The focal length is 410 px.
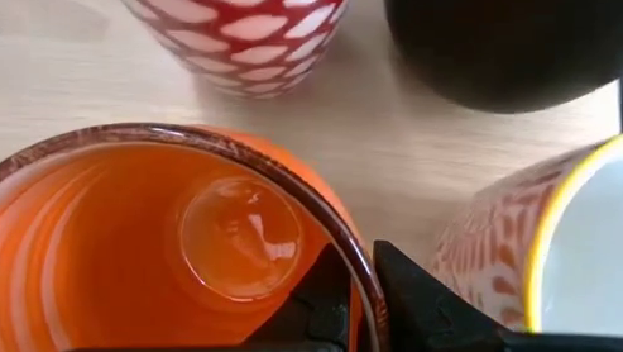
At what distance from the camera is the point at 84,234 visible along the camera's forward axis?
0.393ft

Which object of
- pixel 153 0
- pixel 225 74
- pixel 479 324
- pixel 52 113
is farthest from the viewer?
pixel 52 113

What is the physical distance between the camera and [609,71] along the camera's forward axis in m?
0.129

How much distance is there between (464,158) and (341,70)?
7.3 centimetres

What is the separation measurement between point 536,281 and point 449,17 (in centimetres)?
9.3

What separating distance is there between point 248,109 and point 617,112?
0.610ft

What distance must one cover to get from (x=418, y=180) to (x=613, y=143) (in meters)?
0.108

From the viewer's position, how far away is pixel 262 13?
0.336ft

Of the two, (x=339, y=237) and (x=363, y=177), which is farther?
(x=363, y=177)

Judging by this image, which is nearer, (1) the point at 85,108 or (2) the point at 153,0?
(2) the point at 153,0

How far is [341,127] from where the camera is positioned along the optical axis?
19.7 cm

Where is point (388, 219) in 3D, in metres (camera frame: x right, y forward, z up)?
(0.036, 0.191, -0.020)

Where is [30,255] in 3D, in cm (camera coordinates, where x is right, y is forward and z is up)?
(-7.3, 10.6, -2.1)

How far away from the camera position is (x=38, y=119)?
190 mm

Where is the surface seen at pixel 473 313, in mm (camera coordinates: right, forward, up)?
(27, 67, -23)

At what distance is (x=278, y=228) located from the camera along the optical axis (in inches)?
6.06

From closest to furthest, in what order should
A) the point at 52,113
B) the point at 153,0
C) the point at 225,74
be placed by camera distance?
the point at 153,0 < the point at 225,74 < the point at 52,113

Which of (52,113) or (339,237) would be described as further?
(52,113)

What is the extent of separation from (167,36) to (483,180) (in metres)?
0.152

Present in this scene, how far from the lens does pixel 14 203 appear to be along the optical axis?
0.093 meters

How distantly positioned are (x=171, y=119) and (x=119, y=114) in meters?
0.024

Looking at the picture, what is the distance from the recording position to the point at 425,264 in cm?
18.8

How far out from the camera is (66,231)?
11.4 cm
